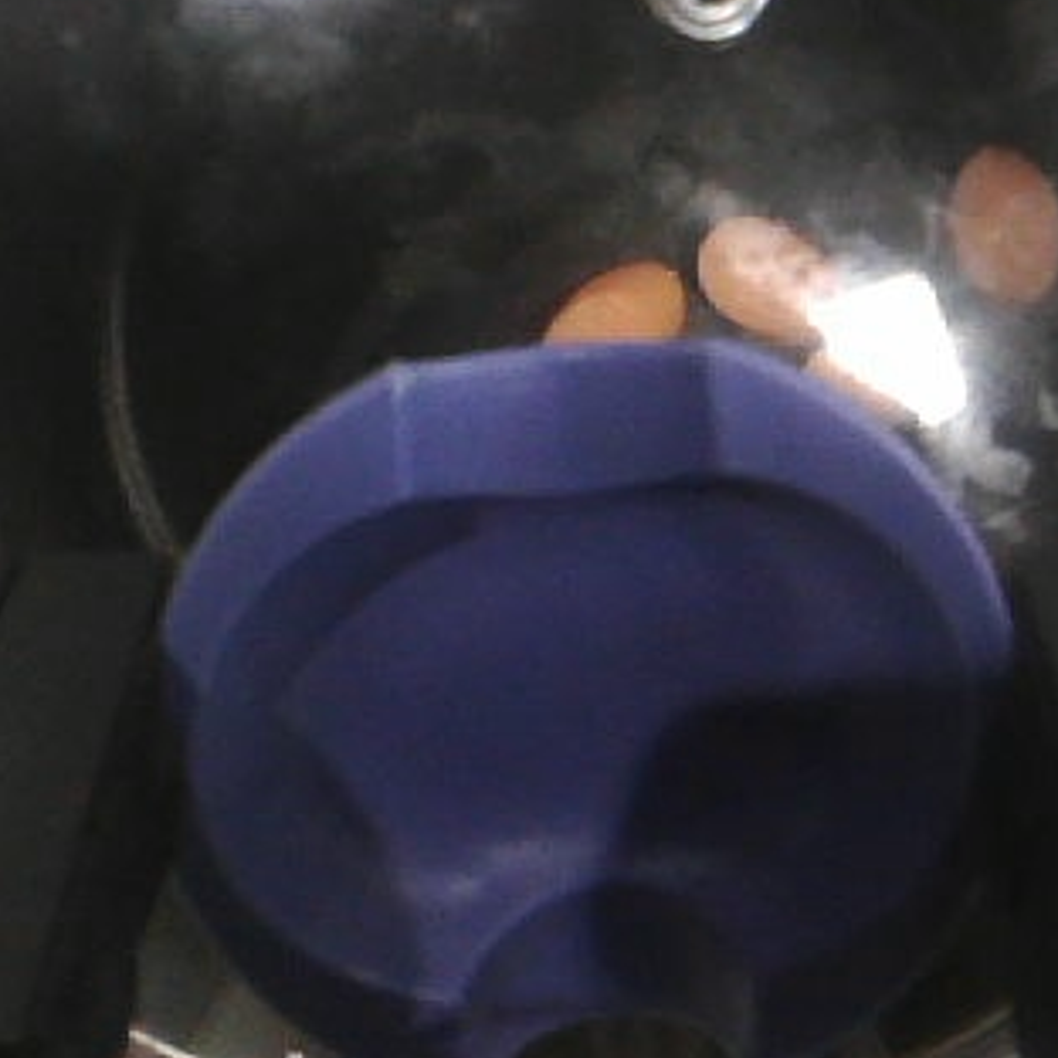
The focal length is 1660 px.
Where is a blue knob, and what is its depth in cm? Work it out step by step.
Pixel: (591, 659)
Edge pixels: (189, 737), (992, 693)
Size in the image = √((992 - 189)² + (737 - 693)²) = 804 px
Real size ≈ 4.8 cm
Depth = focal length · real size / size in the image = 1660 · 4.8 / 804 = 9.9 cm
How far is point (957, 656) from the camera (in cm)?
9.9
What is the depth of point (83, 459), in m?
0.246
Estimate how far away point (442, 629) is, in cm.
9.9
